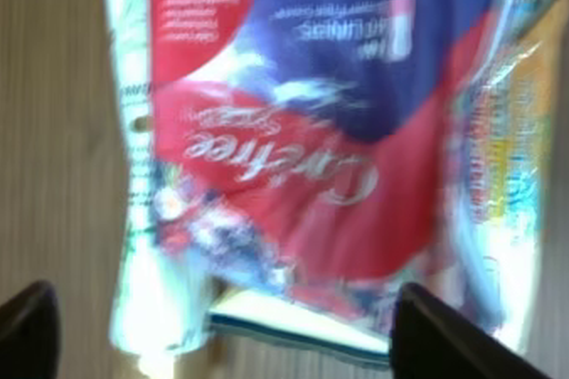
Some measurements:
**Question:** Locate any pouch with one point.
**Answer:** 337,149

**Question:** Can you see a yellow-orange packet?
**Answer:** yes

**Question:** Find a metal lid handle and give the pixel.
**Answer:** not in the image

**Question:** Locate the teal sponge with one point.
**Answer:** can't see any teal sponge

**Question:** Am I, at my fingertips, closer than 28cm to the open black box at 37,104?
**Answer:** no open black box visible

